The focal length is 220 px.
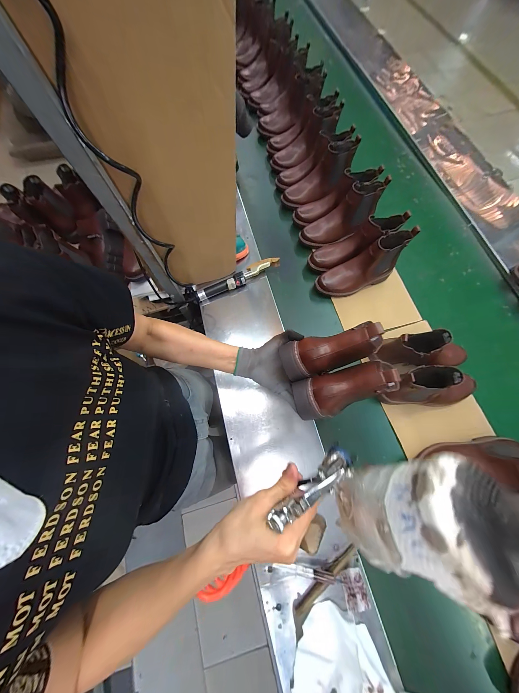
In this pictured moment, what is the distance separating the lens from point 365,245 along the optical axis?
0.64 m

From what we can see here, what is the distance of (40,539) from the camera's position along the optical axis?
0.16 meters

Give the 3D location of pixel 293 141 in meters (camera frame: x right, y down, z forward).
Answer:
(0.138, -0.826, 0.885)

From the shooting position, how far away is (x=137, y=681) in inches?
40.53

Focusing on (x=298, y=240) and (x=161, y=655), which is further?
(x=161, y=655)

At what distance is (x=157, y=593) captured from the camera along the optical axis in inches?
9.44

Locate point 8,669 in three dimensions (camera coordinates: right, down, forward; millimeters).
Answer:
(-162, 208, 141)

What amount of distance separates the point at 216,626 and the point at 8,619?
146.7 cm

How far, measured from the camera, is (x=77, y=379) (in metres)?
0.19

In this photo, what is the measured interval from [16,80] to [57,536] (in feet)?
1.44

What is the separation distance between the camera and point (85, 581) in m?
0.20

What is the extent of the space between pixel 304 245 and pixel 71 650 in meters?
0.94

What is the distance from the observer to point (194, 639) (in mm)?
1050

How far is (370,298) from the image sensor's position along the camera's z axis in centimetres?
71.6

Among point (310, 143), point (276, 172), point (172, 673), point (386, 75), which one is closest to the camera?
point (310, 143)

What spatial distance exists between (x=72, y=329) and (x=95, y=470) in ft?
0.43

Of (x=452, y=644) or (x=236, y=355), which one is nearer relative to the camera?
(x=236, y=355)

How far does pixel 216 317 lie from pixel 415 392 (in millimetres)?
690

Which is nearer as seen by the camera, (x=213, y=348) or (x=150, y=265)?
(x=213, y=348)

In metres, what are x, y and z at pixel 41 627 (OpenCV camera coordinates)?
(-0.162, 0.209, 0.163)

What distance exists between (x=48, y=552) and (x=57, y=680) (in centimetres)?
17.6

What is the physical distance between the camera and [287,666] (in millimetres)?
440

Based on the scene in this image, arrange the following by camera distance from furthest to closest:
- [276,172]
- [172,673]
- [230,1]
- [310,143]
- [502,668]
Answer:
[172,673]
[276,172]
[310,143]
[502,668]
[230,1]
